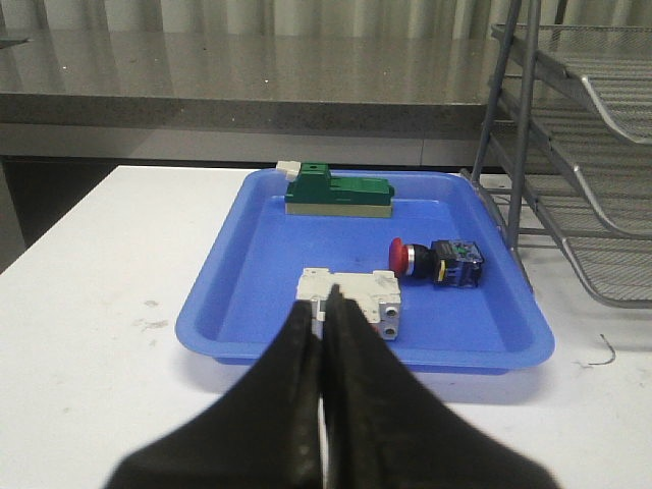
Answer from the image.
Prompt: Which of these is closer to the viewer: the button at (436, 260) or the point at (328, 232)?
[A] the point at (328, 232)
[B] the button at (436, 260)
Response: B

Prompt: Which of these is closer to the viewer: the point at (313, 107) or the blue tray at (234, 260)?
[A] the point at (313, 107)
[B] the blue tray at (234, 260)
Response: B

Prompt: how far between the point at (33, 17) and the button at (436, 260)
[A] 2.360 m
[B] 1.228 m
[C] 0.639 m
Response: B

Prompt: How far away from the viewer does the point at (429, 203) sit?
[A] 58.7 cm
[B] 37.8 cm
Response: A

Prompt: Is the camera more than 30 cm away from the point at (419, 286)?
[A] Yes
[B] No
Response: A

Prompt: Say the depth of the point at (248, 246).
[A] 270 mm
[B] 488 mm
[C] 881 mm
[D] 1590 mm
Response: B

